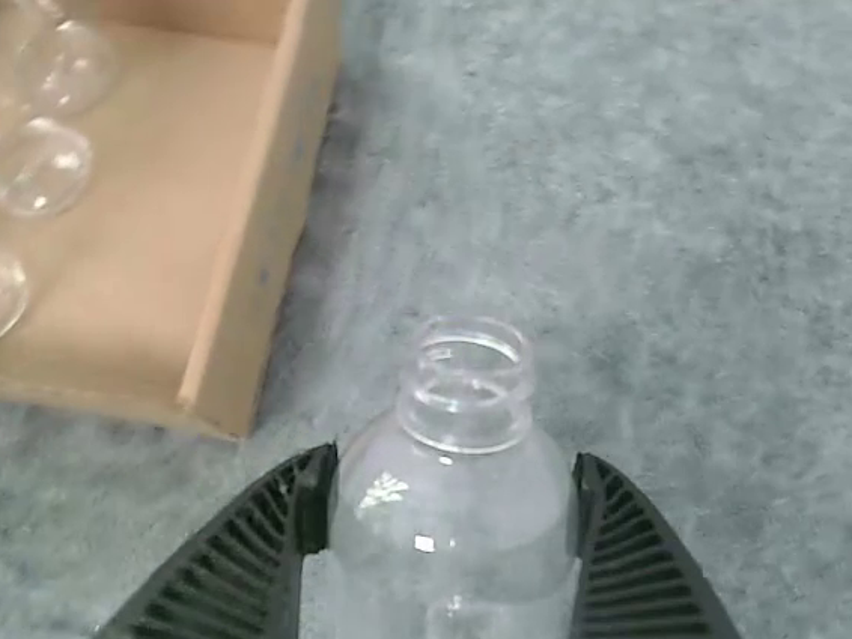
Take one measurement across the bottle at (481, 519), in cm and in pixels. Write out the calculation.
Actual size ≈ 4.5 cm
Endpoints: (331, 519), (575, 519)
Size in pixels = 575 - 331 = 244 px
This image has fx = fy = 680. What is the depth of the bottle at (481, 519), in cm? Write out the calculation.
Distance = focal length * actual size / size in pixels = 680 * 4.5 / 244 = 12.5 cm
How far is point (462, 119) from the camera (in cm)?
26.2
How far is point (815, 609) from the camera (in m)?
0.214
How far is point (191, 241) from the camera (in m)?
0.248
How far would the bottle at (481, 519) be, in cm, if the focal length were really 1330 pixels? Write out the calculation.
Distance = focal length * actual size / size in pixels = 1330 * 4.5 / 244 = 24.5 cm
